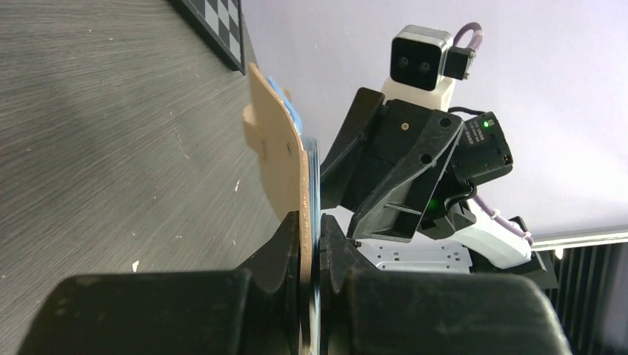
> distance camera the spot at pixel <84, 186>
237 mm
> How far into the scene is the spot at pixel <572, 66>, counting from the camera?
655 mm
> Compute the depth of the spot at pixel <509, 325> in camera coordinates.
31 mm
> the depth at the spot at pixel <490, 105>?
706 mm
> If you stretched a string from the spot at pixel <270, 276> straight to the spot at pixel <84, 186>, how long would it be?
230 mm
